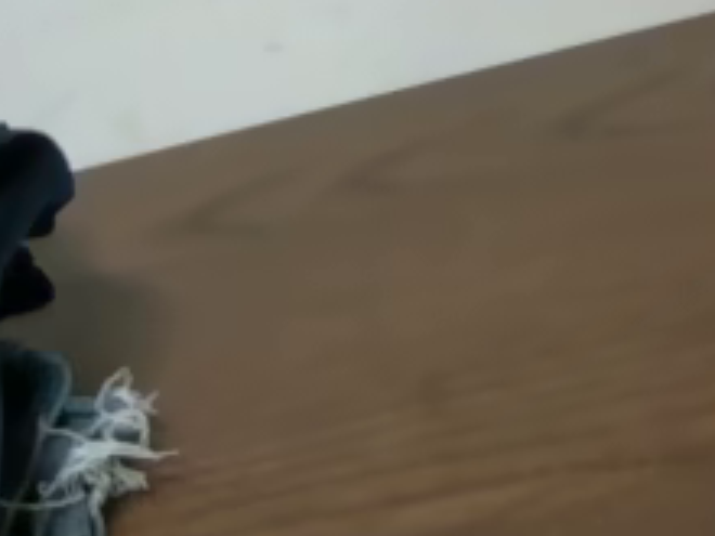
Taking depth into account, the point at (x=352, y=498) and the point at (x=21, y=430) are 11.0 centimetres apart.
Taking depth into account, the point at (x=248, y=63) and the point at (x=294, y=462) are 29.7 centimetres apart.
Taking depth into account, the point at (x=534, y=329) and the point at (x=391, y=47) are 26.0 centimetres apart.
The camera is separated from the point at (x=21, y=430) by 36.3 centimetres.
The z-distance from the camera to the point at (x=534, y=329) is 40.9 centimetres.
